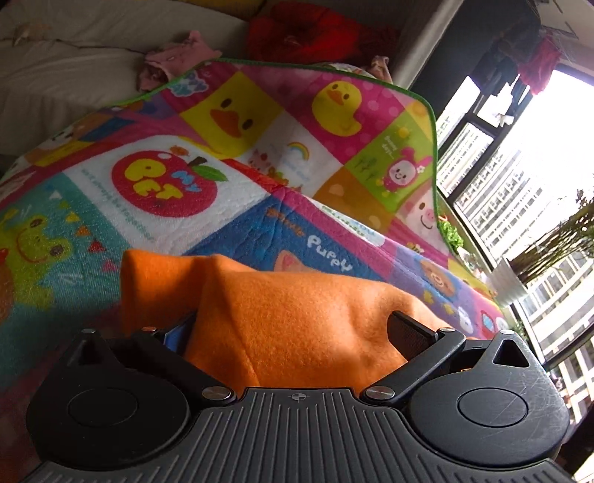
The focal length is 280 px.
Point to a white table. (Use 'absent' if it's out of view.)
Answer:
absent
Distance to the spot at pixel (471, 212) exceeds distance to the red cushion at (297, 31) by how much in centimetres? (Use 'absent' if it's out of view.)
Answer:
152.3 cm.
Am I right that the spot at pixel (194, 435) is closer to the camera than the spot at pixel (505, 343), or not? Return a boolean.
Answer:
True
